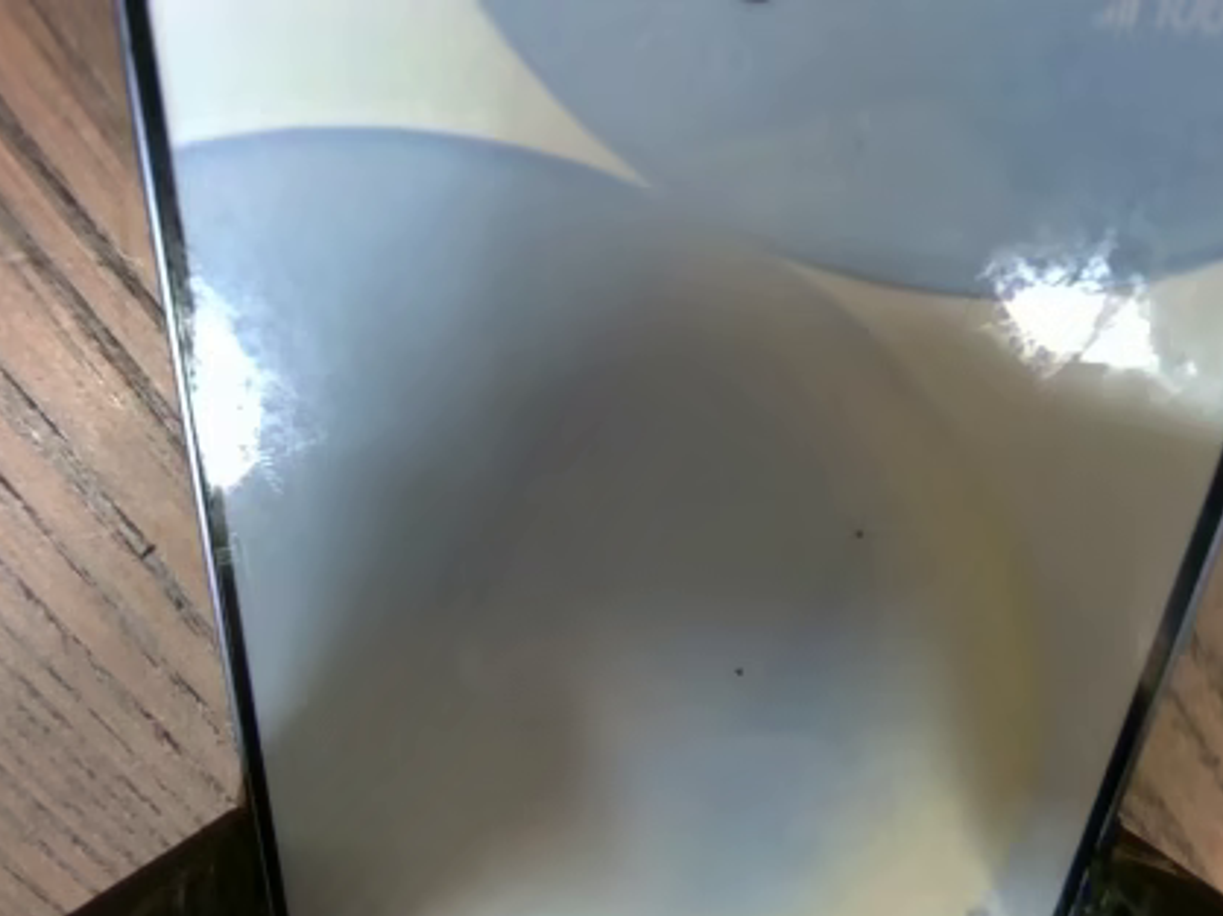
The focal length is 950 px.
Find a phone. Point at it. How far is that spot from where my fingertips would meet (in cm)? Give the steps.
Where the fingertips would meet: pixel (674, 864), depth ≈ 9.5 cm
Phone: pixel (735, 320), depth ≈ 6.3 cm
Ahead = object depth - fingertip depth = 6.3 - 9.5 = -3.2 cm
Right of the fingertips ≈ 0.4 cm
Down from the fingertips ≈ -4.8 cm
Total distance = √(ahead² + right² + down²) = √((-3.2)² + 0.4² + (-4.8)²) = 5.8 cm
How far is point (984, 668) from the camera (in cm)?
7.4
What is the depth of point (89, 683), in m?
0.088
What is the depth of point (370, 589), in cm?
7.3
